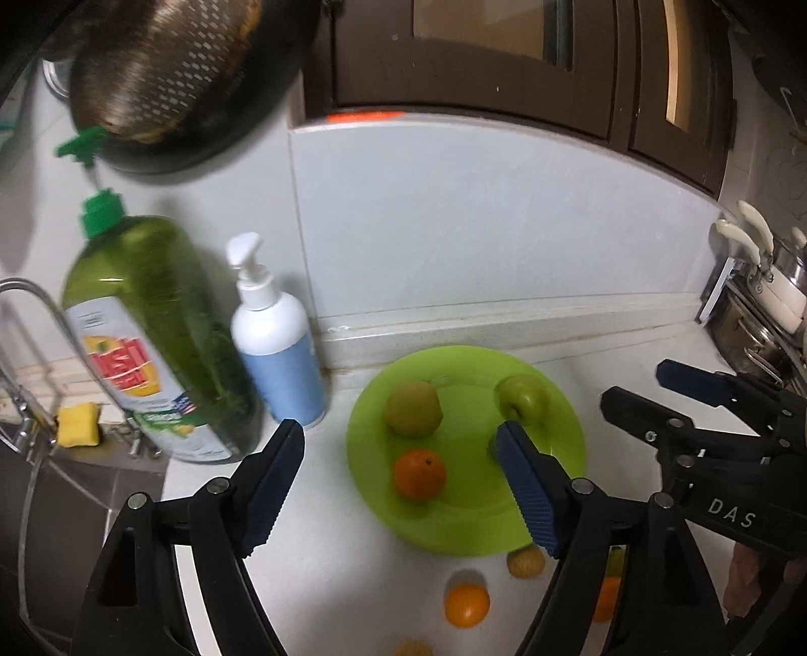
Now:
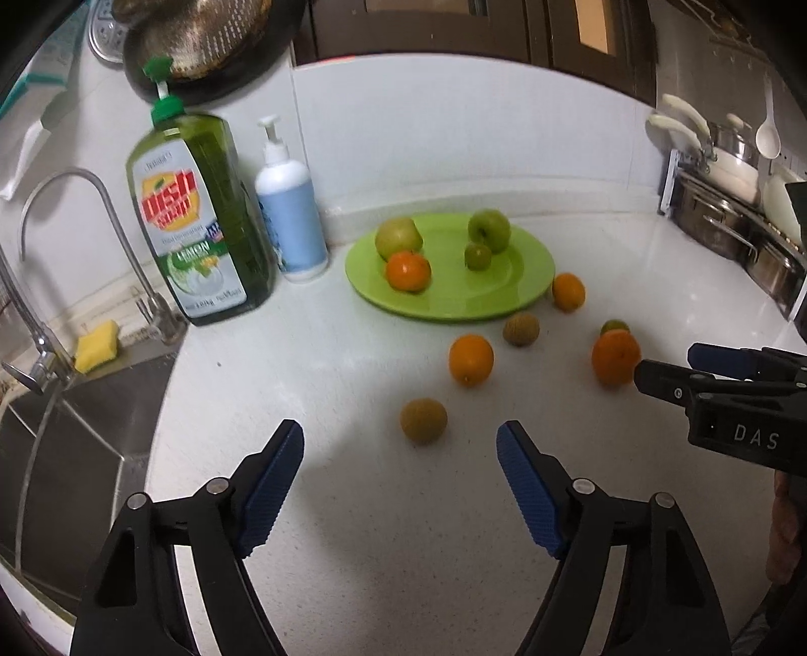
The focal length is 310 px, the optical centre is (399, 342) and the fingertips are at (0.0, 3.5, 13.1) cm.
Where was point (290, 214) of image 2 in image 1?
[280, 378]
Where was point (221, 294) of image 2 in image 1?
[203, 452]
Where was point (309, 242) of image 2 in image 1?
[305, 401]
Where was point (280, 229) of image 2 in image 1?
[268, 390]
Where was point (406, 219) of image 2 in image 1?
[423, 388]
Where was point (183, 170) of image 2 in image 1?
[126, 339]
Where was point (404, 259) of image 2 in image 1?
[415, 464]
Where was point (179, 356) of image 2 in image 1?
[167, 477]
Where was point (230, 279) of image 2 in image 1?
[211, 443]
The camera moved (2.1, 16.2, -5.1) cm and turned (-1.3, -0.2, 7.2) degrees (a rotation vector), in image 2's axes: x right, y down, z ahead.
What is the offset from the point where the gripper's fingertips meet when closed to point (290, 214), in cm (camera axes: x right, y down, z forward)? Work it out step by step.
In image 1: (280, 378)
Lens distortion: too large to triangulate
Depth ≈ 27.7 cm
Right of the camera ≈ -10.8 cm
Down from the camera ≈ -12.8 cm
From the fingertips = (right, down, depth) - fingertips = (-10.8, -12.8, 27.7) - (0.0, 3.5, 13.1) = (-10.8, -16.3, 14.6) cm
Between the fingers? no
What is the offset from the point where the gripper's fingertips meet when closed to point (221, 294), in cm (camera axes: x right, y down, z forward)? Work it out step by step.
In image 1: (203, 452)
Lens distortion: too large to triangulate
Depth ≈ 27.5 cm
Right of the camera ≈ -18.0 cm
Down from the camera ≈ -4.9 cm
From the fingertips = (right, down, depth) - fingertips = (-18.0, -4.9, 27.5) - (0.0, 3.5, 13.1) = (-18.0, -8.4, 14.4) cm
Between the fingers? no
